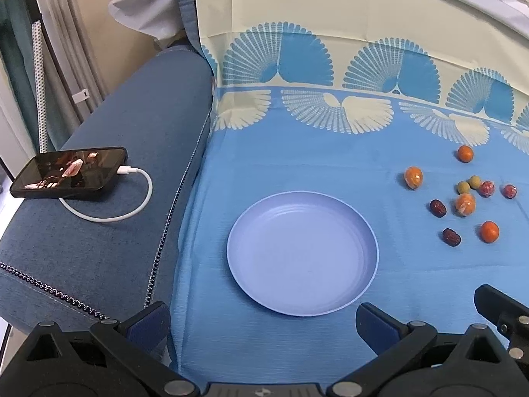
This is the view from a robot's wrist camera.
(1) Is the empty pale blue plate @ (x=302, y=254) small enough across to fit a 50 centimeters opening? Write 1 for yes and 0 for no.
Solution: 1
(2) I'd like to know the distance between the orange @ (x=489, y=231) and the phone @ (x=69, y=172).
Solution: roughly 61.4 centimeters
